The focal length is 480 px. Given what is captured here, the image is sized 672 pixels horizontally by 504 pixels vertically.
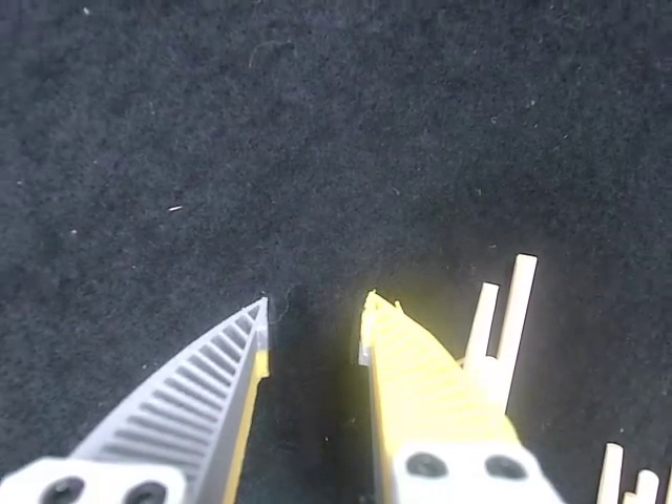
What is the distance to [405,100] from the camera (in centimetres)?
13.6

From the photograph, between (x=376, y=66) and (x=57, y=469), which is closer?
(x=57, y=469)

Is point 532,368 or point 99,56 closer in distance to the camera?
point 99,56

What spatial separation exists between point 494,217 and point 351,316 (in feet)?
0.171

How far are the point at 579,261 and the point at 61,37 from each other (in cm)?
15.9

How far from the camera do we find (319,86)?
13.2cm

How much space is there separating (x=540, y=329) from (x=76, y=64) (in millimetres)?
151

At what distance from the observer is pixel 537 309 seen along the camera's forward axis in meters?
0.148

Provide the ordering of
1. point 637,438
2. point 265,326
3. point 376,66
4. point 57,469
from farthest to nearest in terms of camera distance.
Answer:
point 637,438, point 376,66, point 265,326, point 57,469

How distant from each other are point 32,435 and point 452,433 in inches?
4.35

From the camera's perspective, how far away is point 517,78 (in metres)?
0.141

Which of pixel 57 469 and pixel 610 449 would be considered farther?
pixel 610 449

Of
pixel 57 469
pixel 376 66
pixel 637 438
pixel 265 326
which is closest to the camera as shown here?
pixel 57 469

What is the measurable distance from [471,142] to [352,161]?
3.6cm

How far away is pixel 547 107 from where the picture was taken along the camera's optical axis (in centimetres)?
14.3

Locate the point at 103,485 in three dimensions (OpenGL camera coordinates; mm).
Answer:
(-30, -33, -66)

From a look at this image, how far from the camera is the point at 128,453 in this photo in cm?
7.7

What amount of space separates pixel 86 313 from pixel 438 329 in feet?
0.323

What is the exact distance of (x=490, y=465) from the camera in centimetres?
7.5

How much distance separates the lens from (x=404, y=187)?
138 millimetres

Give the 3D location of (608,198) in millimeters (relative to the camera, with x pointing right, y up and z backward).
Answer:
(89, 15, -149)

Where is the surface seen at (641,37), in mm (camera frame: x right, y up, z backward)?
(98, 65, -147)

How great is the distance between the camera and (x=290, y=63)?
130mm
